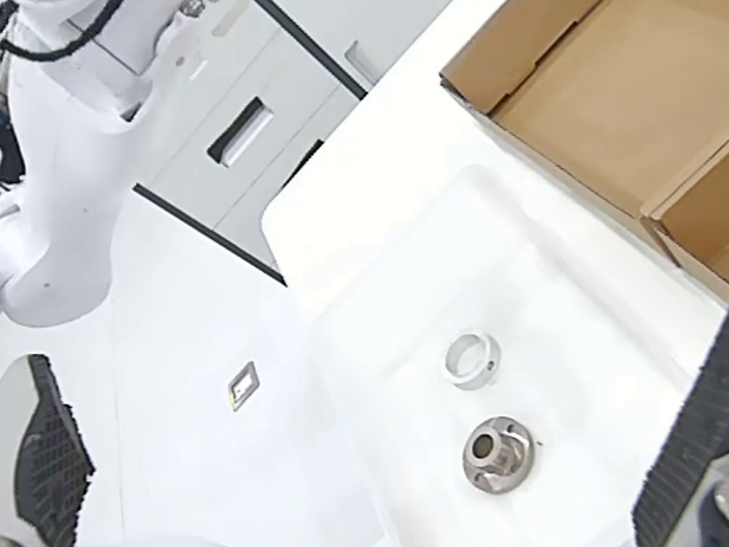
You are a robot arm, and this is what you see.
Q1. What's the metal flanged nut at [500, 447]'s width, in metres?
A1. 0.048 metres

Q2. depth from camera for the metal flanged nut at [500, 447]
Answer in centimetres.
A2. 46.4 centimetres

